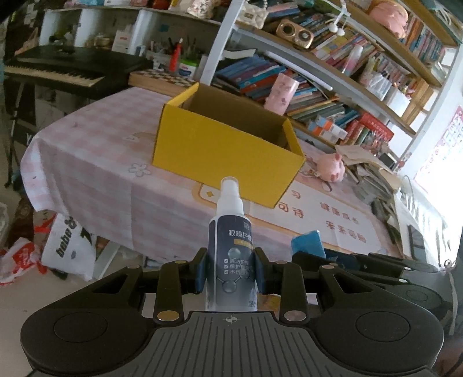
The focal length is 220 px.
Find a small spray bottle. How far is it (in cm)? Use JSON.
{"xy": [230, 274], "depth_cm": 12.3}
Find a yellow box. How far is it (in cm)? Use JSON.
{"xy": [214, 134], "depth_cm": 31.6}
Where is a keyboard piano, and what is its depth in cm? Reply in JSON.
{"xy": [94, 74], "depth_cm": 57.0}
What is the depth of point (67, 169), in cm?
32.5
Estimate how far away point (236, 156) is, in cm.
33.8
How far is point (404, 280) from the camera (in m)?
0.12
